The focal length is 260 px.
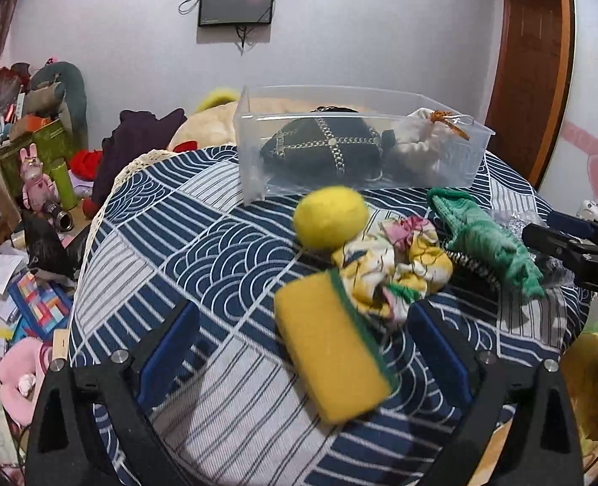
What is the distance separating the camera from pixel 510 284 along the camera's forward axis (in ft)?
0.377

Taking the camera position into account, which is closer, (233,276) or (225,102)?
(233,276)

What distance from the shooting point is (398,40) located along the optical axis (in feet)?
4.031

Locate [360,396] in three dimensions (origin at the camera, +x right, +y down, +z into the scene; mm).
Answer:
(22, 58, 83)

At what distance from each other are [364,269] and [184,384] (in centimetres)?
11.0

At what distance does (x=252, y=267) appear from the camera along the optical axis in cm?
16.7

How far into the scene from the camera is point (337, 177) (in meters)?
0.214

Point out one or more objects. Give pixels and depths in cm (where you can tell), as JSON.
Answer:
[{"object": "dark chain-patterned pouch", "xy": [325, 146]}, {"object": "floral scrunchie", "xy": [392, 264], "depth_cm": 12.9}, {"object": "clear plastic bin", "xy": [483, 131]}, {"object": "yellow ball", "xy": [330, 216], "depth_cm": 14.5}, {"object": "green knit cloth", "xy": [485, 244], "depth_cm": 12.3}, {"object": "wooden door", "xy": [531, 62]}]

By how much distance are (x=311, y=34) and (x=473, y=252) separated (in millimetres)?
1577

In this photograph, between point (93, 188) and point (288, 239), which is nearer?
point (288, 239)

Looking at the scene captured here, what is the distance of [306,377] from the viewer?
3.60 inches

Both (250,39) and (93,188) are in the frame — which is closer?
(93,188)

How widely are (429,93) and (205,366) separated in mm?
2111

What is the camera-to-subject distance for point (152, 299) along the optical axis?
0.144 meters

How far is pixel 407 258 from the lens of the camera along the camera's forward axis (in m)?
0.151

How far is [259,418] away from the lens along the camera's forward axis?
9.9 centimetres

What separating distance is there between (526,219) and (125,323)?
1.244 feet

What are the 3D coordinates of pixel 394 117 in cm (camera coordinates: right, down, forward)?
(7.5, -9.8, 17.7)
